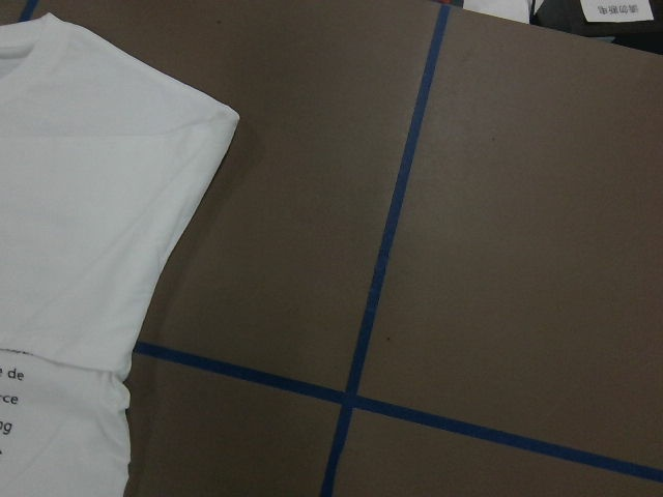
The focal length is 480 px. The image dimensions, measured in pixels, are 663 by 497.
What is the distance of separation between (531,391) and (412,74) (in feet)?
1.025

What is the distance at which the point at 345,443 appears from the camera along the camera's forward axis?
390 mm

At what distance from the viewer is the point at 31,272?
41.0 centimetres

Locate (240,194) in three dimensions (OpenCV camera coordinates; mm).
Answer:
(-84, -48, 436)

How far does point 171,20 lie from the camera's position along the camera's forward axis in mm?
474

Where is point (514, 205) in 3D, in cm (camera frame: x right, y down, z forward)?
(16.7, -3.8, 44.1)

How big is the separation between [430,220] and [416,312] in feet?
0.279

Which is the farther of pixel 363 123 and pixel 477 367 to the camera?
pixel 363 123

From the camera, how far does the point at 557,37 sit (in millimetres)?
484

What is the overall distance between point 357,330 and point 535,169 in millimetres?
226

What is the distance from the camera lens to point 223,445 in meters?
0.386

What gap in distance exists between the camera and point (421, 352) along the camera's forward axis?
16.08 inches

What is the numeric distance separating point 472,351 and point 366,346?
0.092m

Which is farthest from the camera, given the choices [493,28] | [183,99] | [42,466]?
[493,28]

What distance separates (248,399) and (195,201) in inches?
7.00

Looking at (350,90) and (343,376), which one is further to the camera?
(350,90)

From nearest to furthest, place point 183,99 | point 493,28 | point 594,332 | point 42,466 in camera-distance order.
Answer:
point 42,466 → point 594,332 → point 183,99 → point 493,28

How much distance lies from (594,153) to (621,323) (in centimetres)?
16.0

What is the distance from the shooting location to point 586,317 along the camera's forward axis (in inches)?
16.53

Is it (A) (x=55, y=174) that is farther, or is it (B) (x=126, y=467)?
(A) (x=55, y=174)

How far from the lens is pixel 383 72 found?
46.9 cm

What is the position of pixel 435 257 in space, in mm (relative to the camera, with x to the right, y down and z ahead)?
(92, 9, 428)

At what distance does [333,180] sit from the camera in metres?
0.441
